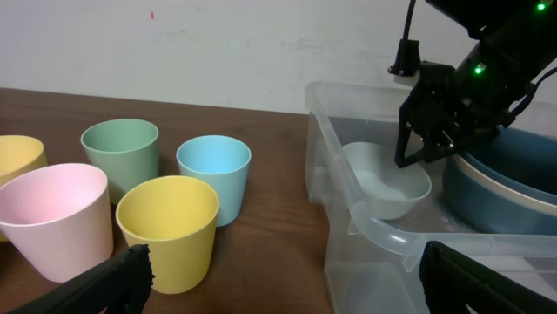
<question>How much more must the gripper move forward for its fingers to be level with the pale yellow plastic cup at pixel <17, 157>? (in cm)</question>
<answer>17.7 cm</answer>
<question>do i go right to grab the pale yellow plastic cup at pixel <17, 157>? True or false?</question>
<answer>false</answer>
